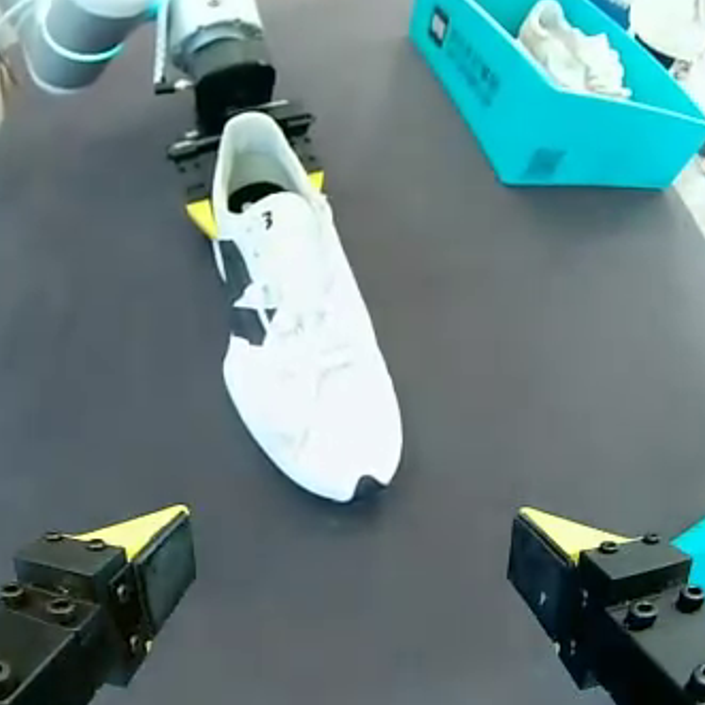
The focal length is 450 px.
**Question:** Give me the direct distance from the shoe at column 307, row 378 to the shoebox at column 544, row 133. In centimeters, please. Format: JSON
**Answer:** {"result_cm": 34.2}

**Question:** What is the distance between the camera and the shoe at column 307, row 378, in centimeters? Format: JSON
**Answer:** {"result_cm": 27.4}

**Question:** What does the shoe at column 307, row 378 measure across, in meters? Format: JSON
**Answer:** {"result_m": 0.091}

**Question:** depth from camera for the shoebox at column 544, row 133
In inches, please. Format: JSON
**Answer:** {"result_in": 15.1}

